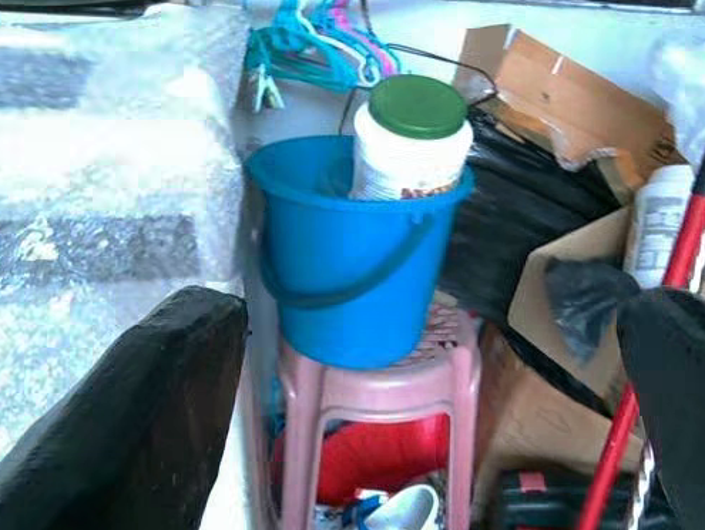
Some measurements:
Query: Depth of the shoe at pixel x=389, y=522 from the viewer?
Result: Close to 89.4 cm.
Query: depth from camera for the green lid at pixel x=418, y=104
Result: Maybe 63.0 cm.
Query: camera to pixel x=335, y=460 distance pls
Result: That's 88.5 cm.
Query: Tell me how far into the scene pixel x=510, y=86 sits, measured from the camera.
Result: Estimated at 85.3 cm.
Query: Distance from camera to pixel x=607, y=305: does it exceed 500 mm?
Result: Yes.
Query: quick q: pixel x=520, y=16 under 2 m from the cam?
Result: Yes.
